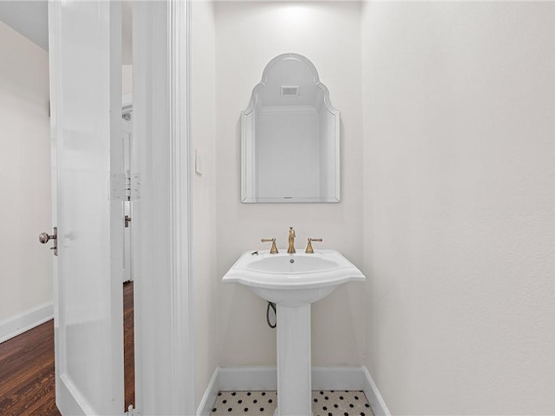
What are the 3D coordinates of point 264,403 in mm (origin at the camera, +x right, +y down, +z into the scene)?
(-66, 1032, 1461)

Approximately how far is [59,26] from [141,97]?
0.71 metres

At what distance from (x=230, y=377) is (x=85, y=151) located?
1.36m

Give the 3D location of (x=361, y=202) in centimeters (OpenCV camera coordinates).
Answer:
(49, -3, 160)

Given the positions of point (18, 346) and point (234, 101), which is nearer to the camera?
point (234, 101)

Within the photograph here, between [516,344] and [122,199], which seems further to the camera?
[122,199]

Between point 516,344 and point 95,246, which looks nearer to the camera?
point 516,344

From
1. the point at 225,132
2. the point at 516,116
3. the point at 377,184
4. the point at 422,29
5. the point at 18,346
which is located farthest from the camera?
the point at 18,346

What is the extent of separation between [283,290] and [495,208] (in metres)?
0.75

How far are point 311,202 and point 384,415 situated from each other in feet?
3.52

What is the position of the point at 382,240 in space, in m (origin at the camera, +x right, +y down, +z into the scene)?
(0.50, 0.15, 1.30)

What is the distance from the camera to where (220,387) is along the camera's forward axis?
1.57m

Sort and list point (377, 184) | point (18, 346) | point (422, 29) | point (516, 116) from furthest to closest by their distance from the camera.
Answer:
point (18, 346), point (377, 184), point (422, 29), point (516, 116)

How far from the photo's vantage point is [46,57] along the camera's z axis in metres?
2.57

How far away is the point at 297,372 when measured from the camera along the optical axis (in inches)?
49.6

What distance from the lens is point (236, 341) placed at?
63.2 inches

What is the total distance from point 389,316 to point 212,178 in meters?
1.11

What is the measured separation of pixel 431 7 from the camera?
0.88 meters

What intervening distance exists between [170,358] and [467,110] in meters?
1.19

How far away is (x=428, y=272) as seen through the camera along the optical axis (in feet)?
2.91

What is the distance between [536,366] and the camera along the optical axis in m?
0.51

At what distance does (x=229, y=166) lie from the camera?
1.62 metres

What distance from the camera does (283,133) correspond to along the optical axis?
1.64m
